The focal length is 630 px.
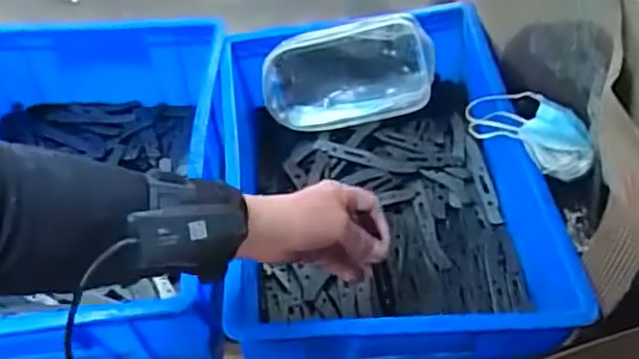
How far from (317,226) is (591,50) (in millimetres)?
280

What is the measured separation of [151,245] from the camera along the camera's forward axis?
0.389 meters

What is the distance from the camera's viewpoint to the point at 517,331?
0.499 m

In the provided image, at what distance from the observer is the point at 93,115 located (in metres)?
0.824

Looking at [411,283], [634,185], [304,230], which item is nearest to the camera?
[634,185]

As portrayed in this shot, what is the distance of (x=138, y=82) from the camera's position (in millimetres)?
826

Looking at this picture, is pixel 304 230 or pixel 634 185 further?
pixel 304 230

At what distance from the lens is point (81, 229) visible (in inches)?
14.82

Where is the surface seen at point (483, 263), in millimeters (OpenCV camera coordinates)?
(167, 86, 634)

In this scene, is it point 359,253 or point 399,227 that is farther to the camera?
point 399,227

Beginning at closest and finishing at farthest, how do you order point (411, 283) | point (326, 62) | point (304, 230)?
point (304, 230) < point (411, 283) < point (326, 62)

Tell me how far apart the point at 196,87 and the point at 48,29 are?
0.179m

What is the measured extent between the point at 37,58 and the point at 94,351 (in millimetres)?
402

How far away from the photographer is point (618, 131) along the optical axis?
16.89 inches

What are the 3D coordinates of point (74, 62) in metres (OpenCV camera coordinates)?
(-0.299, -0.144, 0.806)

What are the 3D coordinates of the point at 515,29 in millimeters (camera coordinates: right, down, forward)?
(198, -152, 629)

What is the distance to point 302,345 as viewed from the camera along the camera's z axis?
506 mm

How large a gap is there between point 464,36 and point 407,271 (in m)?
0.311

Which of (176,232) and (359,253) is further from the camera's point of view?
(359,253)

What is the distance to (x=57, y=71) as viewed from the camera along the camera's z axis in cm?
81.3

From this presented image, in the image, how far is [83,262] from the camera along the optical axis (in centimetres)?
36.8

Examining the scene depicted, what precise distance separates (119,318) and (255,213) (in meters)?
0.147

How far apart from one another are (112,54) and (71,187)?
452mm
